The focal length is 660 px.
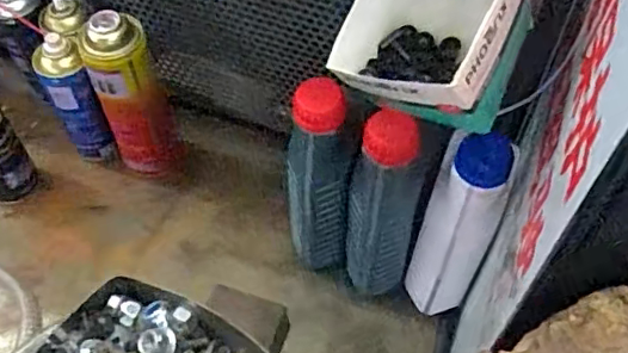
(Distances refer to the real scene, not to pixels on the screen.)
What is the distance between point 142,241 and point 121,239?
0.086 feet

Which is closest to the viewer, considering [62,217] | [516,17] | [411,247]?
[516,17]

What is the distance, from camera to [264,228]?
80.5cm

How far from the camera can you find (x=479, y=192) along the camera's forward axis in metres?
0.55

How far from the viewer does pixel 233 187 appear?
2.727 feet

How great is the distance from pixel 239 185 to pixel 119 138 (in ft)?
0.51

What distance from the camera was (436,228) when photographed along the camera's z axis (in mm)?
631

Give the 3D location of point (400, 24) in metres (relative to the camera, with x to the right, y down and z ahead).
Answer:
(0.061, -0.107, 0.469)

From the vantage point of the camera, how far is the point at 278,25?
748mm

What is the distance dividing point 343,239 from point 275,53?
0.24 meters

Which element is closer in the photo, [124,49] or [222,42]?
[124,49]

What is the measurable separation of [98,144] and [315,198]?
1.060 ft

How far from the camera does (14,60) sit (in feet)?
2.92

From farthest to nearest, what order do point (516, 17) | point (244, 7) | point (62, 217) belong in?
point (62, 217) > point (244, 7) > point (516, 17)

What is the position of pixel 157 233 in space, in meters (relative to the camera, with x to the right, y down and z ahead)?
(-0.189, 0.068, 0.798)

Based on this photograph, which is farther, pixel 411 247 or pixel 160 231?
pixel 160 231

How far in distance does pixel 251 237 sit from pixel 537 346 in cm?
51.2

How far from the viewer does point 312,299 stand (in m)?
0.76

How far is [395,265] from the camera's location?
69.4cm

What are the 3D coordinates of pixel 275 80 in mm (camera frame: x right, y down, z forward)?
(-48, -120, 827)

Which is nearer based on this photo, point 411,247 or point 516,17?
point 516,17

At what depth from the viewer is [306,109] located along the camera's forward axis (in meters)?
0.55

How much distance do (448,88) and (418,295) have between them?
367mm
